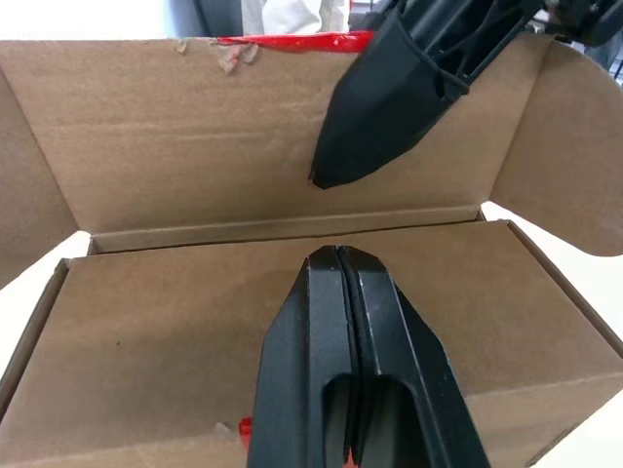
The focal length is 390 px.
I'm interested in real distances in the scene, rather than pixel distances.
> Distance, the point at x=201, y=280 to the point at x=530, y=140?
In the real scene, the point at x=201, y=280 and the point at x=530, y=140 are separated by 11.6 cm, point to point.
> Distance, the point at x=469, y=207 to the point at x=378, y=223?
In the real scene, the point at x=469, y=207 and the point at x=378, y=223 are separated by 3.8 cm, point to point.
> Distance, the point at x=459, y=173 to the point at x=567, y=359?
In the real scene, the point at x=459, y=173 and the point at x=567, y=359 are separated by 6.9 cm, point to point.
